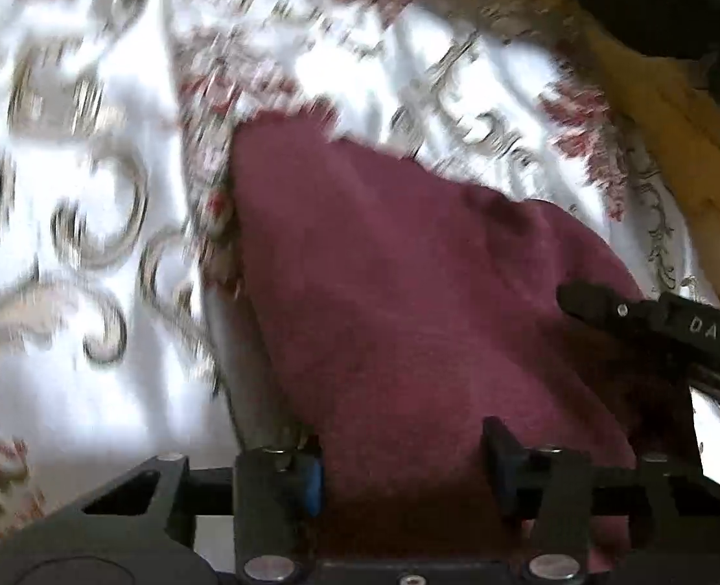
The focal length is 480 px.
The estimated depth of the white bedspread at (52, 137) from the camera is 193mm.
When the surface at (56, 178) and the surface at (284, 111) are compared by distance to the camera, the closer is the surface at (56, 178).
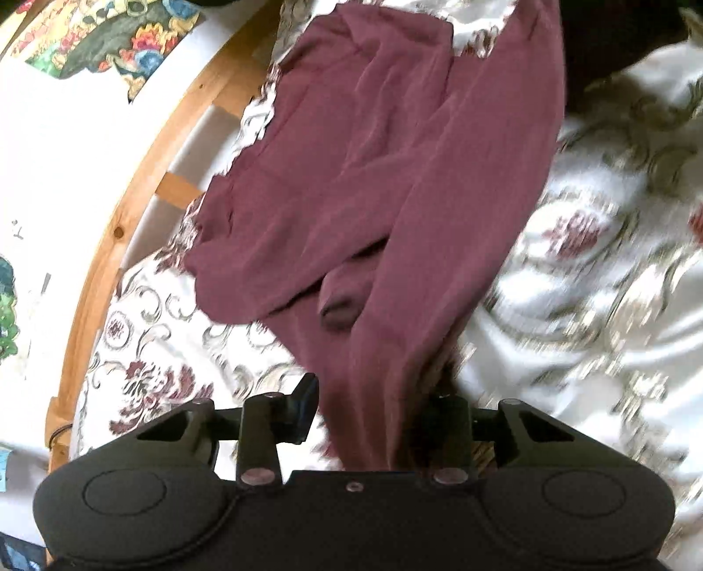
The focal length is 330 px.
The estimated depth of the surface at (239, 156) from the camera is 434mm.
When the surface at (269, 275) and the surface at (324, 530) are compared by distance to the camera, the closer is the surface at (324, 530).
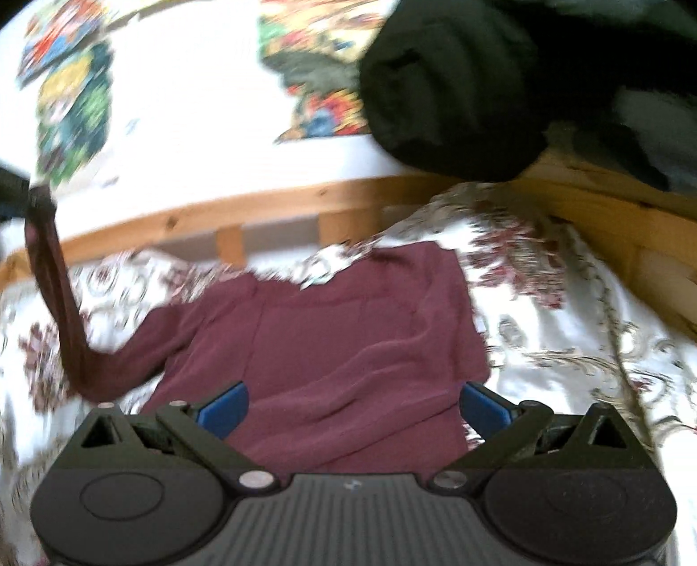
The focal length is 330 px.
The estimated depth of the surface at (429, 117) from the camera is 318mm.
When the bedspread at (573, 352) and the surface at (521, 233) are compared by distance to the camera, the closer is the bedspread at (573, 352).
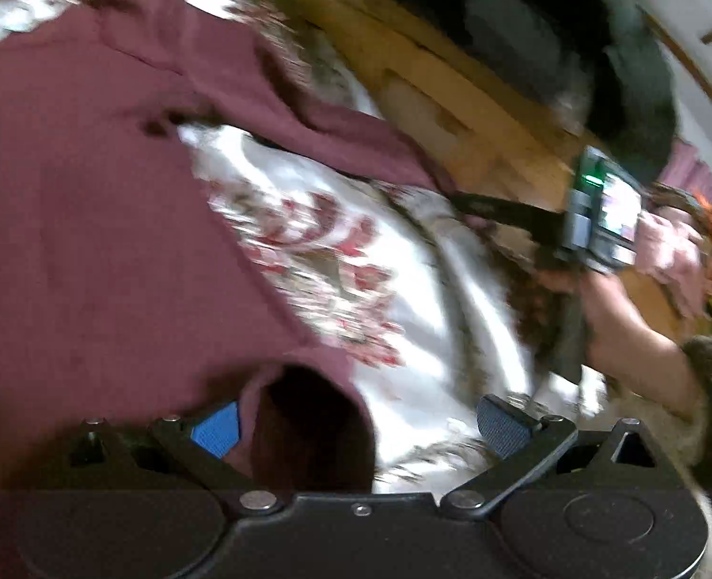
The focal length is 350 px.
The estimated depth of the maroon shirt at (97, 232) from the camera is 156mm.
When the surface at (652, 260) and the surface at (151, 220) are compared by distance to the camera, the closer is the surface at (151, 220).
